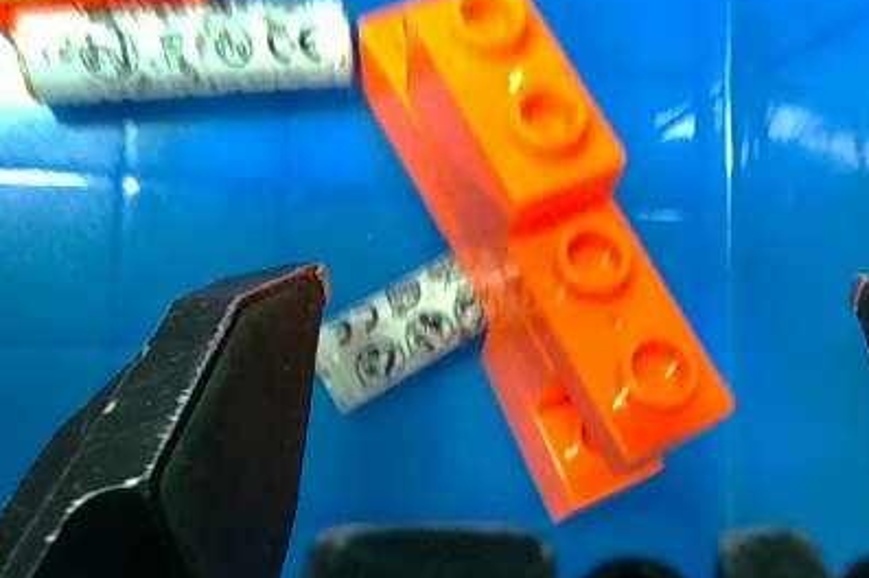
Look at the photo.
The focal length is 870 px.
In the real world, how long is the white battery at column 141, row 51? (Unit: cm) That's around 4.6 centimeters.
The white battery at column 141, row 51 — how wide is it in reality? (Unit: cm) 1.3 centimeters, roughly.
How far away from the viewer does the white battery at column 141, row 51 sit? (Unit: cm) It's about 12.4 centimeters away.
